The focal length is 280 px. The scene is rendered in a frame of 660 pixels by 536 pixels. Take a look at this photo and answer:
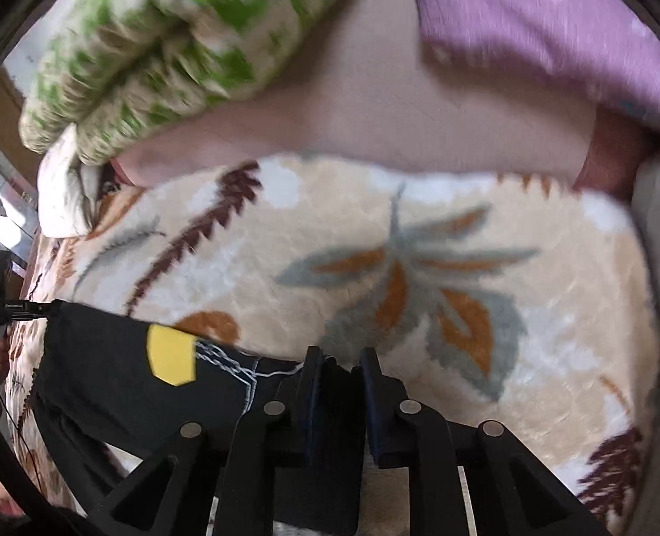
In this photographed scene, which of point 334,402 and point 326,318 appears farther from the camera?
point 326,318

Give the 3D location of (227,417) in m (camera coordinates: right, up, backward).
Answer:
(-0.064, -0.091, -0.143)

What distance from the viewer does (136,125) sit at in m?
0.19

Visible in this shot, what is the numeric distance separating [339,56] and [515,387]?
9.48 inches

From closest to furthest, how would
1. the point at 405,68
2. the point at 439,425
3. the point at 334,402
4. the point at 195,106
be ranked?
the point at 439,425 < the point at 334,402 < the point at 405,68 < the point at 195,106

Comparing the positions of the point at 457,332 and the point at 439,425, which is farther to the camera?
the point at 457,332

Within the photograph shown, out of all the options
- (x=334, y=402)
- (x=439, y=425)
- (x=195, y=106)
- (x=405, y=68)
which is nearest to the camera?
(x=439, y=425)

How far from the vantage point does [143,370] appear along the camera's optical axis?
176 millimetres

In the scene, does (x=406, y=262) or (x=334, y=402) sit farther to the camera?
(x=406, y=262)

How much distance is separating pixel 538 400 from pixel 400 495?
8.9 cm

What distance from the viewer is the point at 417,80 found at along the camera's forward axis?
15.4cm

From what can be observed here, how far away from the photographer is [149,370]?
174 millimetres

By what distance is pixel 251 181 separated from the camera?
10.17 inches

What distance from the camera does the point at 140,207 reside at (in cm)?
34.6

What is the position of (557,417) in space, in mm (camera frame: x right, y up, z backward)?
(122, -78, -92)

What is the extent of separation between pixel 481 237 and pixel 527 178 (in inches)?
3.00

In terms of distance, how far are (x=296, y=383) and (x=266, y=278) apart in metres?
0.12

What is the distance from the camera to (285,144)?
0.24m

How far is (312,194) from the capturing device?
223mm

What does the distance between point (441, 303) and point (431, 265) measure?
1.03 inches

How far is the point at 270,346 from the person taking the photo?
16.9 centimetres

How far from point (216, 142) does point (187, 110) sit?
81mm

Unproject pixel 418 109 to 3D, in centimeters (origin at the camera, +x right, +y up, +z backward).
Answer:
(6.4, 11.9, -17.2)
